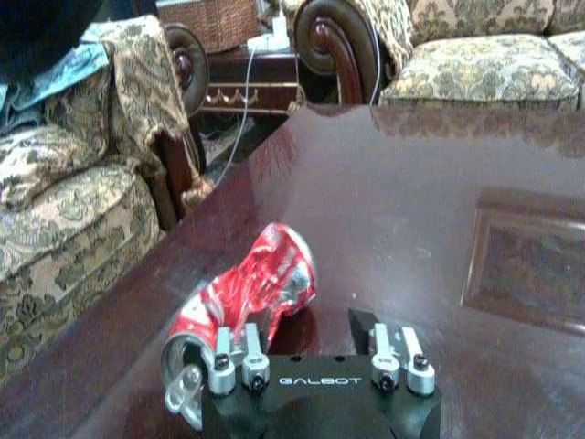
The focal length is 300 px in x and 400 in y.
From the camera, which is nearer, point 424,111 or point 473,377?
point 473,377

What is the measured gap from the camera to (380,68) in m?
1.007

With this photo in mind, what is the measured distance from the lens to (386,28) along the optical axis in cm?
105.7

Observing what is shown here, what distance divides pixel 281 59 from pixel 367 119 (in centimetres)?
79.4

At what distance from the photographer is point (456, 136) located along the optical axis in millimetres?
465

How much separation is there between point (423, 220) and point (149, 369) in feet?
0.939

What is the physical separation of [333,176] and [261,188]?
0.102 m

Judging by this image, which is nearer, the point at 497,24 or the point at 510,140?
the point at 510,140

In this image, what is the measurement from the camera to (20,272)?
509 millimetres

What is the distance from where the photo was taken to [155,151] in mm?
786

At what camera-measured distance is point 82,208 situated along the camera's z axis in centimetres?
62.2

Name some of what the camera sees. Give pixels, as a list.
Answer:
- red can [248, 294]

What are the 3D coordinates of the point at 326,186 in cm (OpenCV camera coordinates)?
(4.4, -4.0, 40.4)

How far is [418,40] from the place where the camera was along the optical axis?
1.348 meters

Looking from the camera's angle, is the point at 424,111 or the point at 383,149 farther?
the point at 424,111

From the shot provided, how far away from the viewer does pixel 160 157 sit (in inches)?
31.84

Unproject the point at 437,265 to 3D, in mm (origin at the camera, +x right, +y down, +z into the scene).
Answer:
(133, 28, 276)

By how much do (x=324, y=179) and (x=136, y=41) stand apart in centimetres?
63.7
